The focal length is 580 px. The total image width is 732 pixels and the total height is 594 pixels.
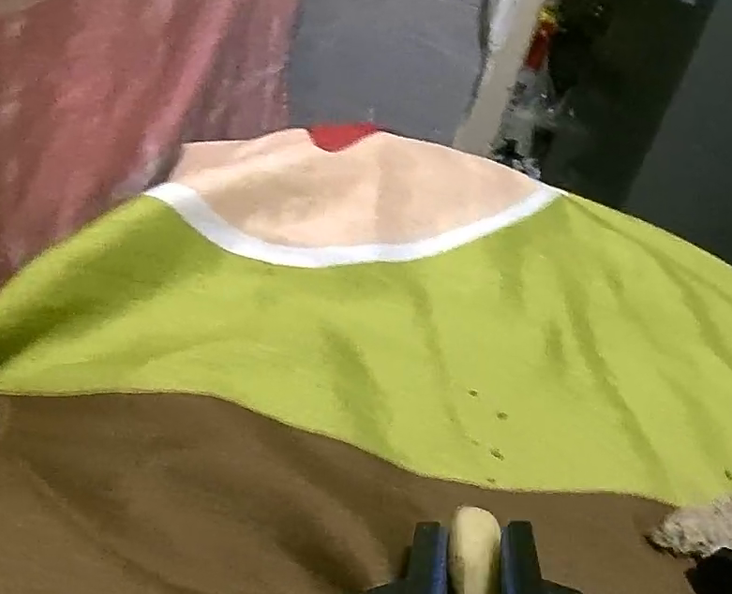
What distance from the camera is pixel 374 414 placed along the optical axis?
155 mm

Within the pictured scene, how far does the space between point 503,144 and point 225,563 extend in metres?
1.454

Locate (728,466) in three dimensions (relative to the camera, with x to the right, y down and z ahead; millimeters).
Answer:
(121, 54, 159)

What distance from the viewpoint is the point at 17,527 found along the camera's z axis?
0.094m

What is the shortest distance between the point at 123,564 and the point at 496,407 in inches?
4.47

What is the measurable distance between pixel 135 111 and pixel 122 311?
13.5 centimetres

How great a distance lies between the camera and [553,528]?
0.134 metres

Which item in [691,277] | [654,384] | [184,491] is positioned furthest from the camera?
[691,277]

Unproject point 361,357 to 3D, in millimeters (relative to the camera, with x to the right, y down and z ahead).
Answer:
(-1, 18, 168)

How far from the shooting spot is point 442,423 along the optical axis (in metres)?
0.158

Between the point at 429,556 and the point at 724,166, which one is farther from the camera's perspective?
the point at 724,166

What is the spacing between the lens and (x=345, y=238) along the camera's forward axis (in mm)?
195

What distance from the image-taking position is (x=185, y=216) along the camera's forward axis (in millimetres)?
169

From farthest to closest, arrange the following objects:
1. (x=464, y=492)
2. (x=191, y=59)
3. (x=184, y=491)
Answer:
(x=191, y=59), (x=464, y=492), (x=184, y=491)

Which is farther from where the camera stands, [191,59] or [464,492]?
[191,59]

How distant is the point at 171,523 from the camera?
0.109 m

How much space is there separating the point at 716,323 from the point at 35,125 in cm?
29.3

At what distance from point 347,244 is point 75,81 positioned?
12.7 cm

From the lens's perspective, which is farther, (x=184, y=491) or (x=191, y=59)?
(x=191, y=59)

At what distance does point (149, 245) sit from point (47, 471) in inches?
2.84

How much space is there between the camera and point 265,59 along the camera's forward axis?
423mm

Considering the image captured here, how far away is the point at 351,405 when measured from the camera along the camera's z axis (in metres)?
0.154

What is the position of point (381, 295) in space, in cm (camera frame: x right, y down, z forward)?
(0.5, 0.0, 18.8)
